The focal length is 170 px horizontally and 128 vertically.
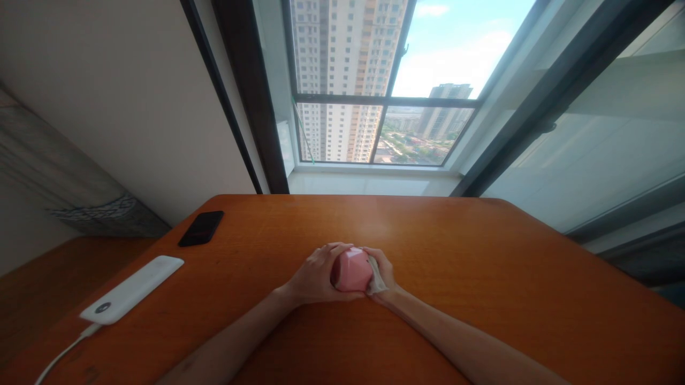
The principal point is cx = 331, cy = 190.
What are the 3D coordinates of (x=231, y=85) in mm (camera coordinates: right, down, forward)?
(-287, -398, 473)

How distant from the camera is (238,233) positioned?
19.99 inches

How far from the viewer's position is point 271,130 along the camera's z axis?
0.613 meters

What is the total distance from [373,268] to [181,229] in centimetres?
61.1

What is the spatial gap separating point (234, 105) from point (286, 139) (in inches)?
61.57

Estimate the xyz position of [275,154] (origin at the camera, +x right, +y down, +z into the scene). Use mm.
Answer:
(-234, -197, 689)

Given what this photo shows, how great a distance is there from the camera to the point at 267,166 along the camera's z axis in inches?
28.16

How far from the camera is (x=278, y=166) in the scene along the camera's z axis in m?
0.731

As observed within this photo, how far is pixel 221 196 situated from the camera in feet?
2.442

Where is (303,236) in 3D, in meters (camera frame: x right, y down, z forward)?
(-0.083, 0.180, 0.489)

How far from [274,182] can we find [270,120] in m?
0.344

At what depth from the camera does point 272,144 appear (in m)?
0.649

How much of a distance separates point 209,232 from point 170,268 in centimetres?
12.4

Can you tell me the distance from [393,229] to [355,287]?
0.278 m

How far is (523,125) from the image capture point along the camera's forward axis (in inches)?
23.60

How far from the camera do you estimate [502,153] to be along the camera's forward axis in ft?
2.235

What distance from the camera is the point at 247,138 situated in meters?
0.576
